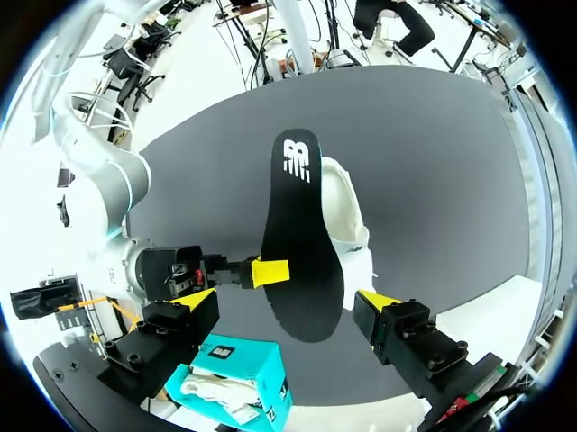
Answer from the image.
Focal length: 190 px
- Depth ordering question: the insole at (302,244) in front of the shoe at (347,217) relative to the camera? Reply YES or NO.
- YES.
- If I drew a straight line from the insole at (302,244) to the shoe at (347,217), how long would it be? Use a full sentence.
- The straight-line distance between the insole at (302,244) and the shoe at (347,217) is 14.6 cm.
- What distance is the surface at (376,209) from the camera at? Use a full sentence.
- Seen from the camera, the surface at (376,209) lies at a depth of 36.8 cm.
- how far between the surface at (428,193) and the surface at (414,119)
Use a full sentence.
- Measured in 3D, the distance from the surface at (428,193) to the surface at (414,119) is 19.0 cm.
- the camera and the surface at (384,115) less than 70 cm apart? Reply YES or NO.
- YES.
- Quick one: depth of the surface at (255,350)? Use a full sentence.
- Relative to the camera, the surface at (255,350) sits at a depth of 38.0 cm.
